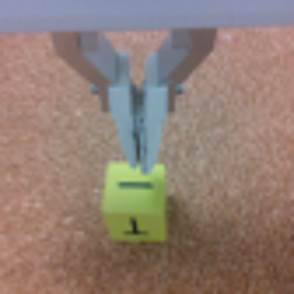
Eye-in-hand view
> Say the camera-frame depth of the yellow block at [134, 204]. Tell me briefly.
0.204 m or so.
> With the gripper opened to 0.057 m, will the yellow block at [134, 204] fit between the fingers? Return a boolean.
True
